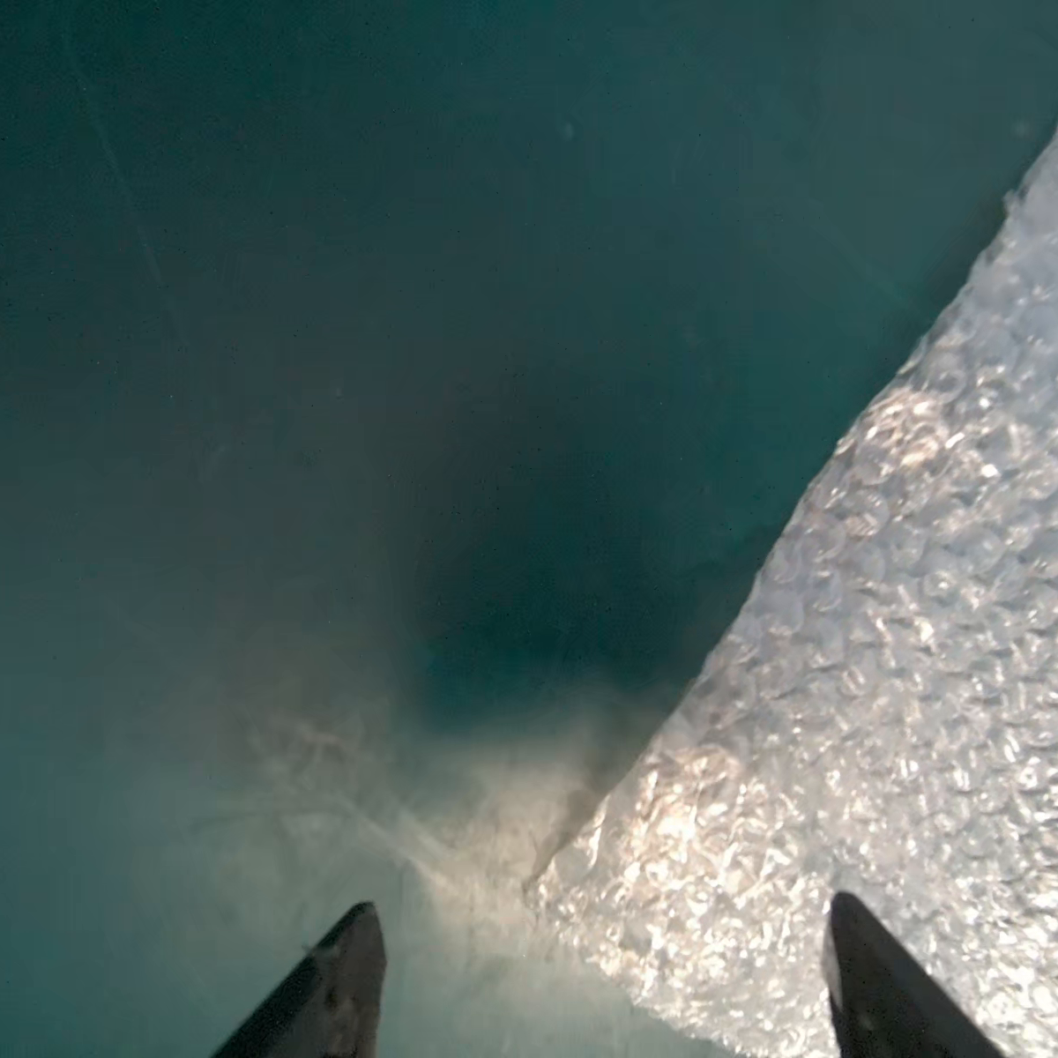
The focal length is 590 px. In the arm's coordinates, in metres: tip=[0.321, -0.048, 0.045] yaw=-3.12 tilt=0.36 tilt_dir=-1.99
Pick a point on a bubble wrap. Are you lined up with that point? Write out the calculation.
Bubble wrap: at (1049, 692)
Spot straight below the gripper: (580, 765)
Offset right in the picture ≈ 0.100 m
Offset up in the picture ≈ 0.015 m
Picture right, in the arm's axes = (cos(yaw), sin(yaw)) = (cos(-3.12), sin(-3.12)) = (-1.000, -0.022)
Picture up, in the arm's axes = (-sin(yaw), cos(yaw)) = (0.022, -1.000)
Move = offset right * picture right + offset up * picture up = 0.100 * (-1.000, -0.022) + 0.015 * (0.022, -1.000) = (-0.100, -0.017) m
Goal = tip + move = (0.321, -0.048) + (-0.100, -0.017) = (0.221, -0.065) m
Length of the move = sqrt((-0.100)^2 + (-0.017)^2) = 0.101 m
Lined up (within 0.02 m)? 0.101 >= 0.02, so no
